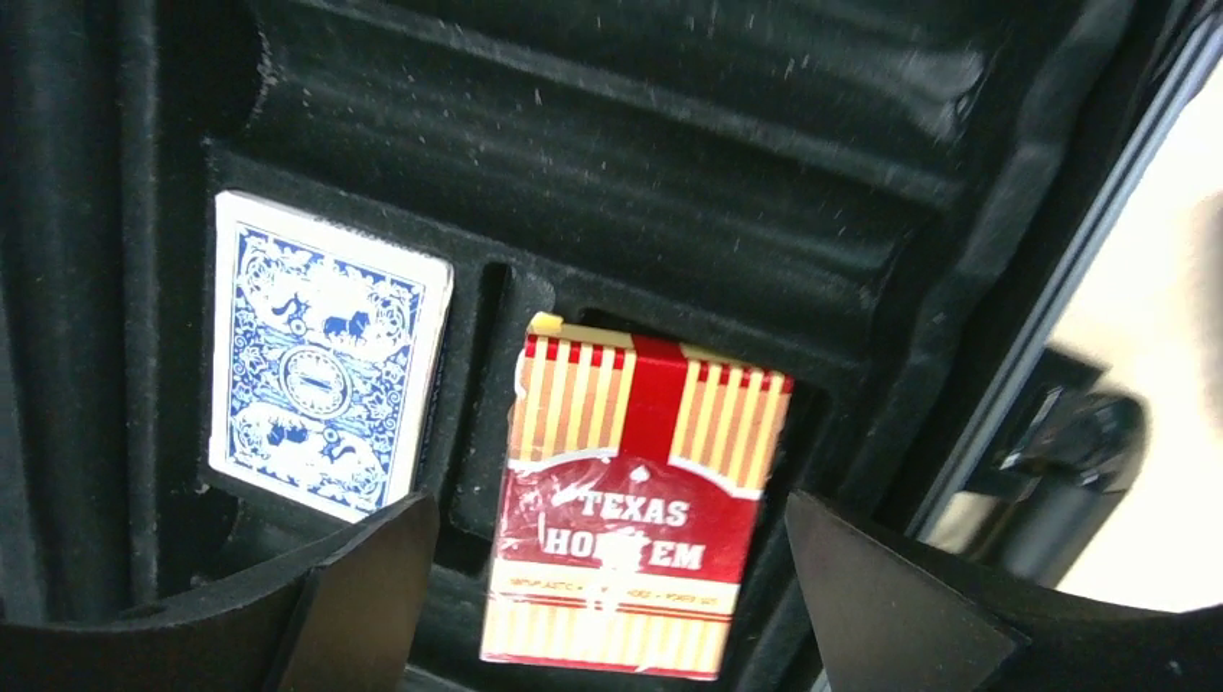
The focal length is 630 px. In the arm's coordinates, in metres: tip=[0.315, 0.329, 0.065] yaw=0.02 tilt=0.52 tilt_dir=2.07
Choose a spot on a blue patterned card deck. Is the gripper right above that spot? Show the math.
Blue patterned card deck: at (333, 299)
Where the gripper would land: (622, 489)
Gap right in the image ≈ -0.081 m
Gap up in the image ≈ 0.043 m
Image right, in the arm's axes = (cos(yaw), sin(yaw)) = (cos(0.02), sin(0.02)) = (1.000, 0.020)
Image up, in the arm's axes = (-sin(yaw), cos(yaw)) = (-0.020, 1.000)
Move = gap right · image right + gap up · image up = -0.081 · (1.000, 0.020) + 0.043 · (-0.020, 1.000) = (-0.082, 0.041) m
New position = tip + move = (0.315, 0.329) + (-0.082, 0.041) = (0.233, 0.370) m
Length of the move = √((-0.082)² + 0.041²) = 0.092 m
Lined up (within 0.02 m)? 0.092 ≥ 0.02, so no
